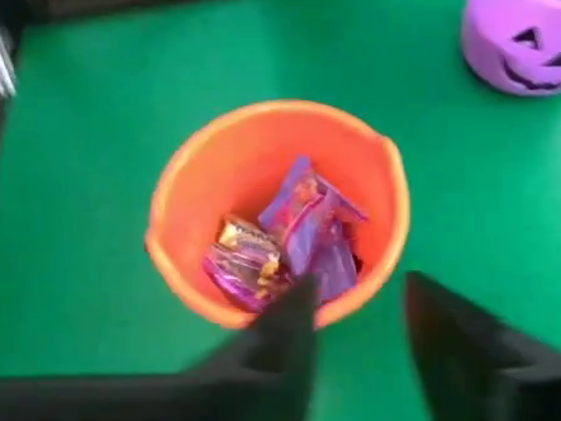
In the real scene, the spot at pixel [193, 408] and the spot at pixel [117, 330] are separated by 385 mm, point to point.
The distance from the spot at pixel [461, 189] to the spot at pixel [424, 339] is 354 mm.
Measured from the camera, the spot at pixel [400, 83] sits behind the spot at pixel [461, 189] by 75 mm.
The real-world distance between the spot at pixel [133, 93] and the spot at pixel [94, 29] is approximately 141 mm.
The scene depth at the spot at pixel [133, 93] is 521 mm.
The picture puts the spot at pixel [424, 339] at a depth of 85 mm.
